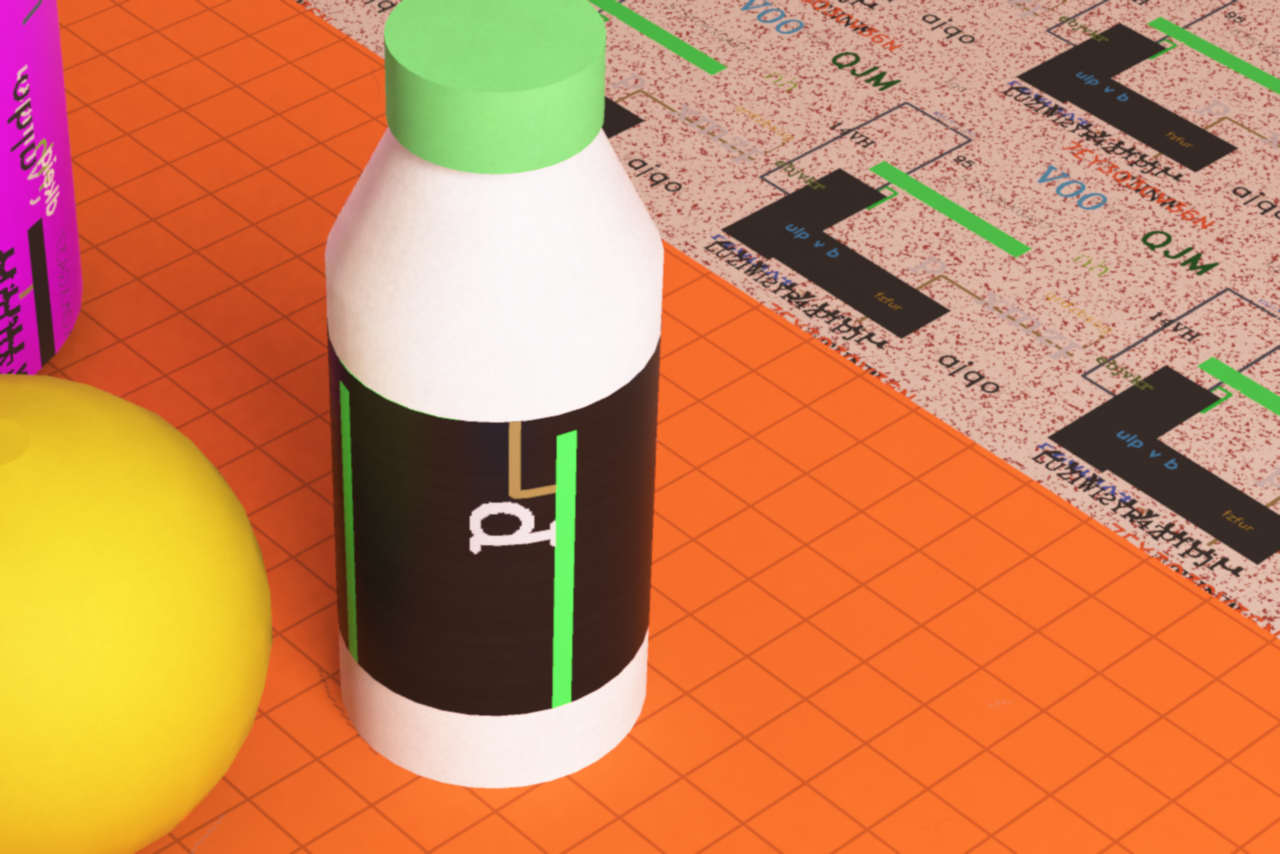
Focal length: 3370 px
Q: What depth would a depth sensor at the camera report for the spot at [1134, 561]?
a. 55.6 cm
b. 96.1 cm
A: a.
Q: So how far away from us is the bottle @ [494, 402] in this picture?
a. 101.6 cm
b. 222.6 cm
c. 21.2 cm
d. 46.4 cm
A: d.
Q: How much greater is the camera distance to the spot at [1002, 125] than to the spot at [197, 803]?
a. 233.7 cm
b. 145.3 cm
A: b.
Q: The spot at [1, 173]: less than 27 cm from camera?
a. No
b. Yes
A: a.
